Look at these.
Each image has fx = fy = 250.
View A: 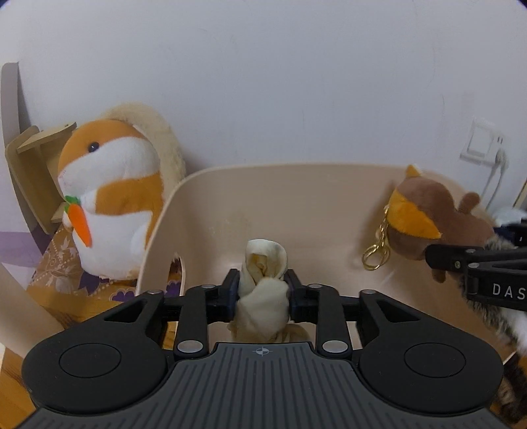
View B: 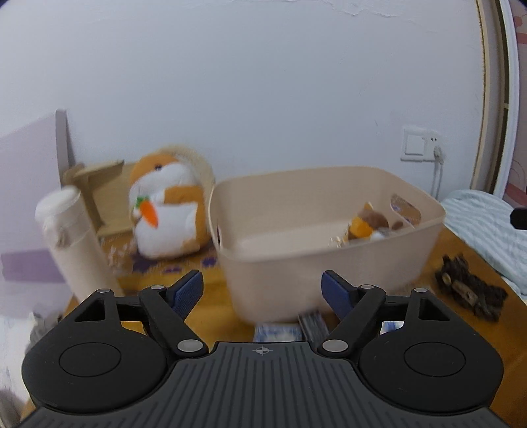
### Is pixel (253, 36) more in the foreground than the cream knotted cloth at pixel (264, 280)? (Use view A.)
No.

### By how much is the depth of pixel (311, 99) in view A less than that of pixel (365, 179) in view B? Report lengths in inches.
4.5 inches.

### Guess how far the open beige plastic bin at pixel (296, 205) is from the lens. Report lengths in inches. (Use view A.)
9.4 inches.

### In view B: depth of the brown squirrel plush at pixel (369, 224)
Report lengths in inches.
13.4 inches.

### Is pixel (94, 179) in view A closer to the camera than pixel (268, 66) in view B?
Yes.

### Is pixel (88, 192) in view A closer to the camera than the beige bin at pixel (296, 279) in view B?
Yes.

